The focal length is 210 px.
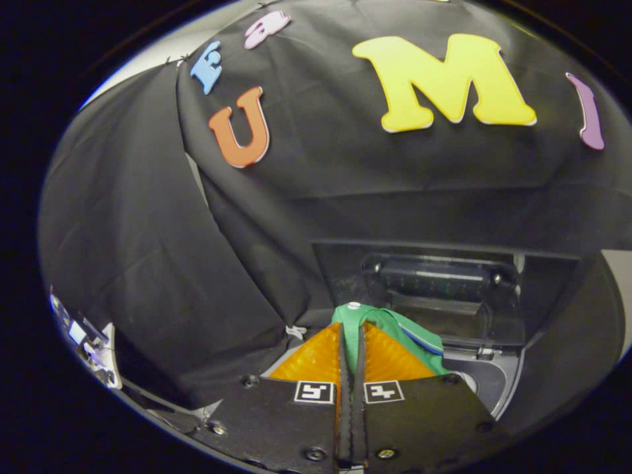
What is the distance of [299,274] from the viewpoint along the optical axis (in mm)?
953

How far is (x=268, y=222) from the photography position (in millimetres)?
791

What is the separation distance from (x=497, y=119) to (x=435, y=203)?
0.293 metres

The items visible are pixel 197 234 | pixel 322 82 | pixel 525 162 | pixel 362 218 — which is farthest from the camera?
pixel 197 234

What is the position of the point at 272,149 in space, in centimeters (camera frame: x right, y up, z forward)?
(-14.5, 30.6, 59.2)

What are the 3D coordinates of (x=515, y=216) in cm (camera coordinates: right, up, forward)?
(47.3, 6.2, 33.9)

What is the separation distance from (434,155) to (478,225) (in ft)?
0.755

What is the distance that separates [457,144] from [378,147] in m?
0.189

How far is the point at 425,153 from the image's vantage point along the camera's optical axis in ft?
1.305

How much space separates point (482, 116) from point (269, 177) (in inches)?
24.84

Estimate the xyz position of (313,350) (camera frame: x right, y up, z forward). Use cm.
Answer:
(-0.5, -7.3, 10.3)

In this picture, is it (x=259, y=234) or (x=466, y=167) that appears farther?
(x=259, y=234)

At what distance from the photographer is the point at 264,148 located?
601 millimetres

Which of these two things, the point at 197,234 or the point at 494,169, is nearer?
the point at 494,169

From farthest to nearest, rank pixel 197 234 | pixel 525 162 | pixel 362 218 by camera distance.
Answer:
1. pixel 197 234
2. pixel 362 218
3. pixel 525 162

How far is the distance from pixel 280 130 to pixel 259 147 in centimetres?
10.2

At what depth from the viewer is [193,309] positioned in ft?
2.873

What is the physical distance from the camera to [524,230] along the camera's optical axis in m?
0.335

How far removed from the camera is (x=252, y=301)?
1066mm

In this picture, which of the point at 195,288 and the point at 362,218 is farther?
the point at 195,288

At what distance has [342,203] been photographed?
0.598 metres

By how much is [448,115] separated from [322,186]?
0.402 metres

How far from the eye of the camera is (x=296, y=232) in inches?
29.71
